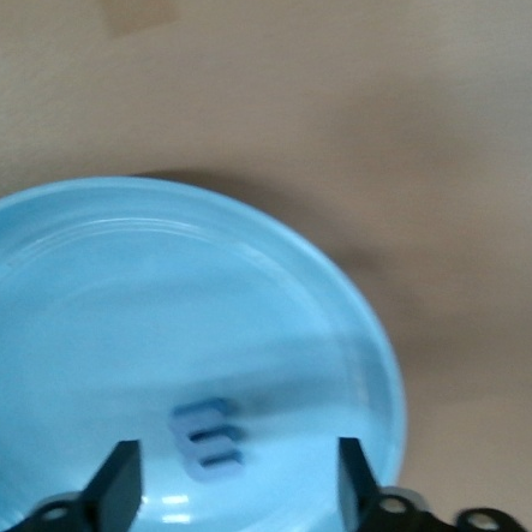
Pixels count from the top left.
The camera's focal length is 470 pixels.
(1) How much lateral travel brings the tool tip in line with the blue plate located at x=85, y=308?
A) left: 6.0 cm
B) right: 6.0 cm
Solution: A) left: 6.0 cm
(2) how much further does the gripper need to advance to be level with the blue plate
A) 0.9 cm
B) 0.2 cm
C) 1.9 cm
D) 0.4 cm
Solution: C) 1.9 cm
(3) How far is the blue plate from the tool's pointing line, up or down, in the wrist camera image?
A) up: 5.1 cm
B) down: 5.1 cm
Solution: A) up: 5.1 cm
